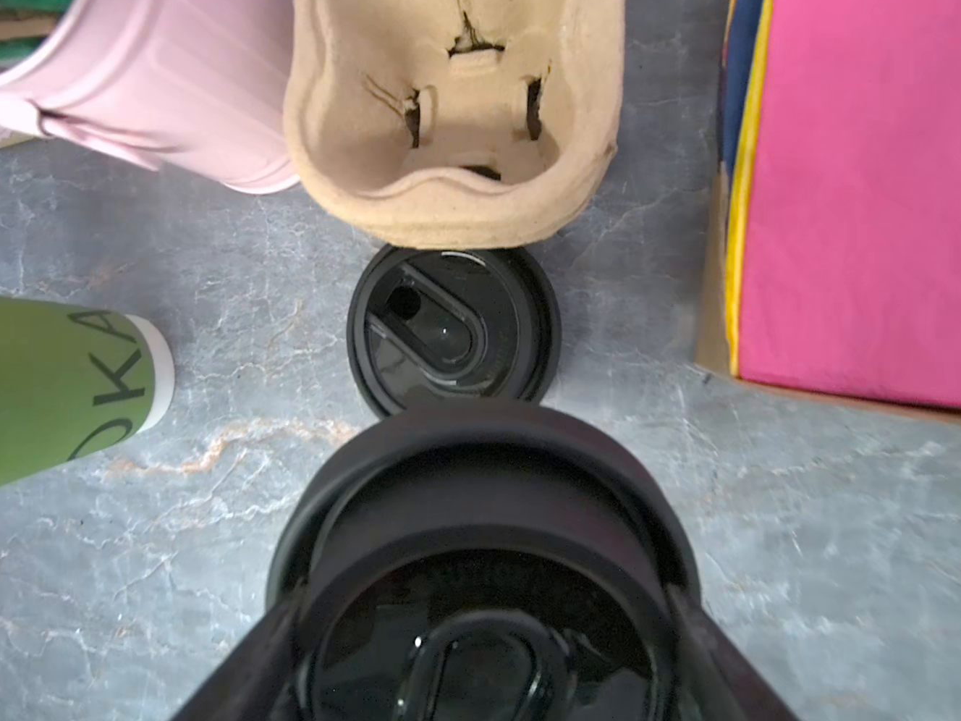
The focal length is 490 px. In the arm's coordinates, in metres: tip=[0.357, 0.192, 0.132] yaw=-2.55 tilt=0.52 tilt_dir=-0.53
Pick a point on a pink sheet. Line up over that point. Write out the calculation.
Pink sheet: at (959, 169)
Going straight down, the gripper lands at: (479, 622)
Offset right in the picture ~ 0.117 m
Offset up in the picture ~ 0.095 m
Picture right, in the arm's axes = (cos(yaw), sin(yaw)) = (cos(-2.55), sin(-2.55)) = (-0.830, -0.558)
Picture up, in the arm's axes = (-sin(yaw), cos(yaw)) = (0.558, -0.830)
Move = offset right * picture right + offset up * picture up = 0.117 * (-0.830, -0.558) + 0.095 * (0.558, -0.830) = (-0.044, -0.144) m
Target = tip + move = (0.357, 0.192) + (-0.044, -0.144) = (0.313, 0.048) m
Length of the move = sqrt((-0.044)**2 + (-0.144)**2) = 0.151 m
Lined up to begin with (within 0.02 m)? 0.151 >= 0.02, so no
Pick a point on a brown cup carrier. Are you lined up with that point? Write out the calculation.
Brown cup carrier: at (455, 72)
Going straight down, the gripper lands at: (479, 622)
Offset right in the picture ~ -0.031 m
Offset up in the picture ~ 0.147 m
Picture right, in the arm's axes = (cos(yaw), sin(yaw)) = (cos(-2.55), sin(-2.55)) = (-0.830, -0.558)
Picture up, in the arm's axes = (-sin(yaw), cos(yaw)) = (0.558, -0.830)
Move = offset right * picture right + offset up * picture up = -0.031 * (-0.830, -0.558) + 0.147 * (0.558, -0.830) = (0.108, -0.105) m
Target = tip + move = (0.357, 0.192) + (0.108, -0.105) = (0.465, 0.087) m
Length of the move = sqrt(0.108**2 + (-0.105)**2) = 0.151 m
Lined up (within 0.02 m)? 0.151 >= 0.02, so no
